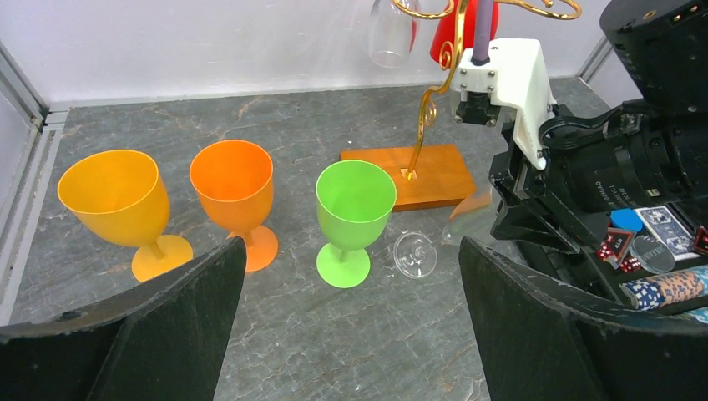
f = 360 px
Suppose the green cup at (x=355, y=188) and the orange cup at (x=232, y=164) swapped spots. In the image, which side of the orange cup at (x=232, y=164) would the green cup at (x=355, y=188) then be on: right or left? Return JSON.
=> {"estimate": "left"}
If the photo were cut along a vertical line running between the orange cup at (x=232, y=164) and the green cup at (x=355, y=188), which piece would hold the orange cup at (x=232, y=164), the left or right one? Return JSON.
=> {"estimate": "left"}
